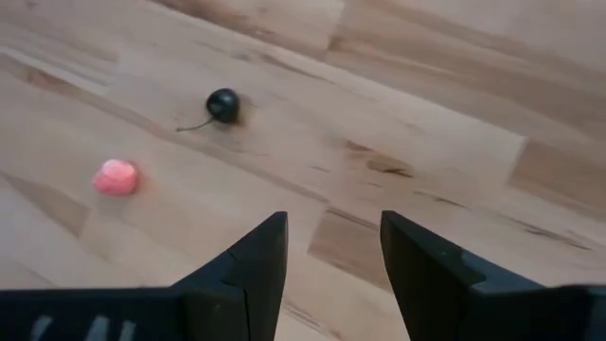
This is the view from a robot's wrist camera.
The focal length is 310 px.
In 'from the camera, the cherry at 224,105 is on the ___ of the pink berry at 116,177', which option is incorrect, left or right?
left
Of two statements, 'the pink berry at 116,177 is left of the centre' and 'the pink berry at 116,177 is right of the centre', which is false, the second or the first?
the second
